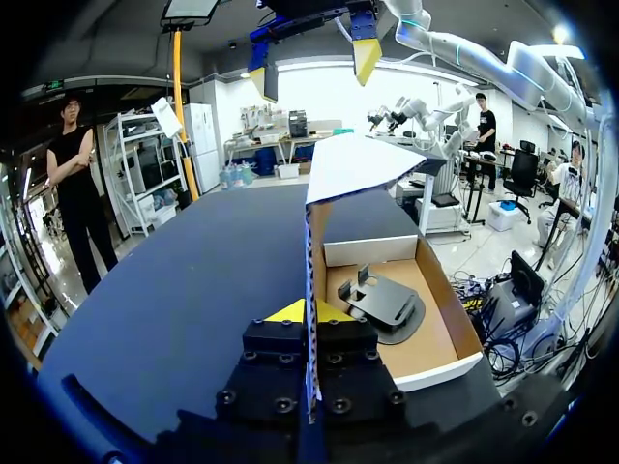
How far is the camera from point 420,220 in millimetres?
1502

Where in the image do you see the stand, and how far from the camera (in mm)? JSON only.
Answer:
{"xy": [384, 304], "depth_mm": 193}

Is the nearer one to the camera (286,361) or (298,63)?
(286,361)

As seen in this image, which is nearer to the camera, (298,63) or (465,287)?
(465,287)

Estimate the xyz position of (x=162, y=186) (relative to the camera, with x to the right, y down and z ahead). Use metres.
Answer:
(-2.359, -0.655, 2.582)

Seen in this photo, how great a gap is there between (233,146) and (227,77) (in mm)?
1959

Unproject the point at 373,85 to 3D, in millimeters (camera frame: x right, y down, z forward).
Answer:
(1457, -3306, 3766)

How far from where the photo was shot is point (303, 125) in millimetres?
4002

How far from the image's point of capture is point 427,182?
4.261 ft

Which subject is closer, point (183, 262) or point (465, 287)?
point (183, 262)

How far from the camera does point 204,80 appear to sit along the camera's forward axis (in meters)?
3.455

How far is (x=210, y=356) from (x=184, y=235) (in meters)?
0.357

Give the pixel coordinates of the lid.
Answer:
(353,165)

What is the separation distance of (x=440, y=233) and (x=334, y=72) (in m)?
4.220

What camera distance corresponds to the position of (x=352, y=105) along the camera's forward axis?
4.040 m

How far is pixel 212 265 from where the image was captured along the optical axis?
316 mm

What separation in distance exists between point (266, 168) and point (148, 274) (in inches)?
170.23

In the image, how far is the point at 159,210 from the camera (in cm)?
247.9

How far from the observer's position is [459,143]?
4.340 feet
